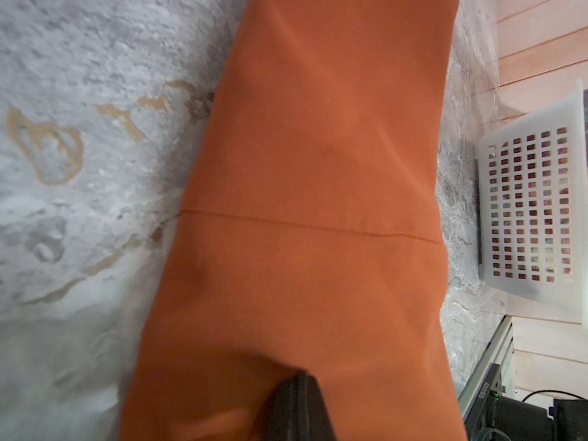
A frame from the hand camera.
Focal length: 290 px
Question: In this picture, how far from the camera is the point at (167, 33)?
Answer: Roughly 90 mm.

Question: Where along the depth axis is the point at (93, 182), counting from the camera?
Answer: About 74 mm from the camera.

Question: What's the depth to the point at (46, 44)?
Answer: Depth: 69 mm.

